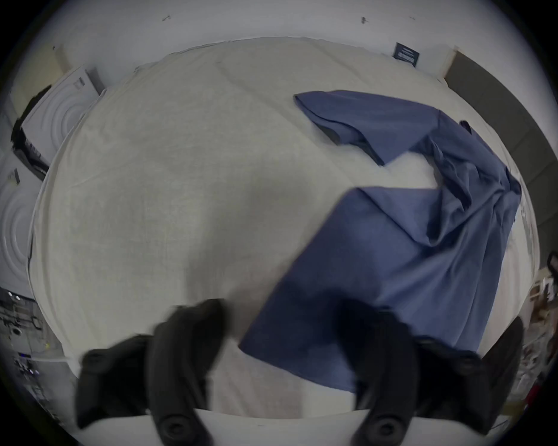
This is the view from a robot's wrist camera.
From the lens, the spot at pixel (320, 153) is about 13.8 cm away.
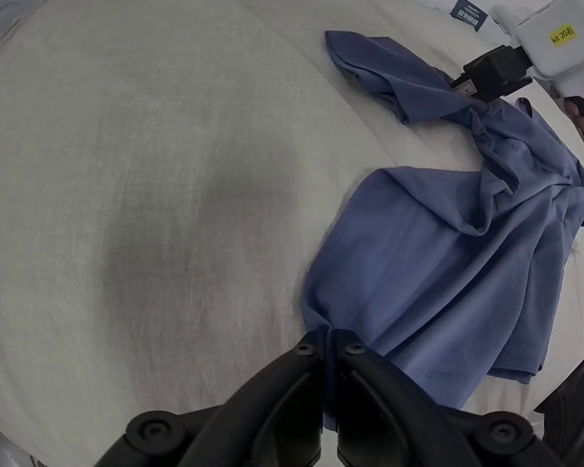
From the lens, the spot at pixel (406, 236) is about 13.6 cm away.
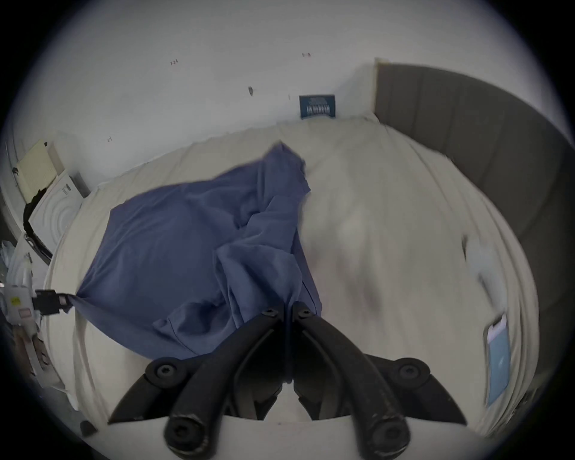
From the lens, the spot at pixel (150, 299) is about 17.7 cm away.
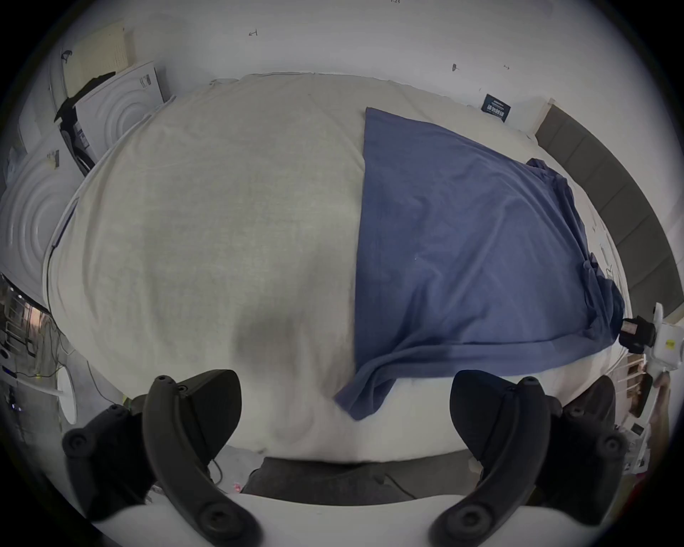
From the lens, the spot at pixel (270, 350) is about 14.0 cm away.
